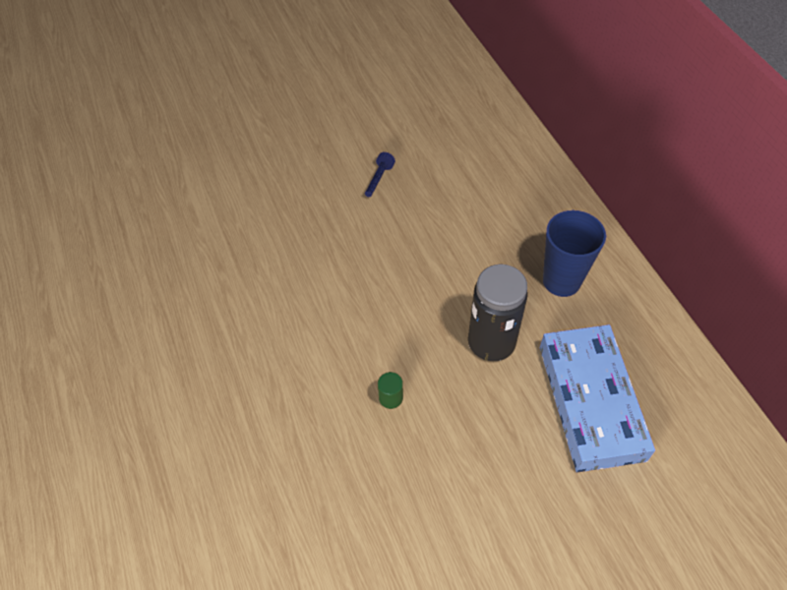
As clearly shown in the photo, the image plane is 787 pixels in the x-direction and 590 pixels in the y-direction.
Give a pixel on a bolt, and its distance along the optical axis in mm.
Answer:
[383,164], 1151 mm

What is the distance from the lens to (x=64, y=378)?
0.978 m

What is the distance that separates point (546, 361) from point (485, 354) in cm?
7.9

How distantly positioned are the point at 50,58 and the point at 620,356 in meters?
1.105

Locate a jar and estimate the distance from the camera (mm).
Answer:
[497,312], 877 mm

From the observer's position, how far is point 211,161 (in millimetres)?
1188

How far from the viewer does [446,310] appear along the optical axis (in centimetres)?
102.4

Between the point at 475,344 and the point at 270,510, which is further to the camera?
the point at 475,344

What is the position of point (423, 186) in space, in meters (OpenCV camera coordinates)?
(0.046, -0.168, 1.150)

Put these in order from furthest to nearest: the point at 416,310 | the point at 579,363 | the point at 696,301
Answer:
the point at 696,301
the point at 416,310
the point at 579,363

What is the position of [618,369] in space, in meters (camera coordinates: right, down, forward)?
(0.280, 0.092, 0.926)

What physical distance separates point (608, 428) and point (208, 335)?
53.2 cm

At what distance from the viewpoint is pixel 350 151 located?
1193 mm

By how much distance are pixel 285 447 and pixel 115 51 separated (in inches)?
33.16

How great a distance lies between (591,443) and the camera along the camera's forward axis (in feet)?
2.863

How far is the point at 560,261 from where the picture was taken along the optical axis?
3.141ft

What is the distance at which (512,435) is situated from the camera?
922 mm

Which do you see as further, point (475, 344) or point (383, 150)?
point (383, 150)

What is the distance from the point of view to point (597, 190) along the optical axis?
1.644m
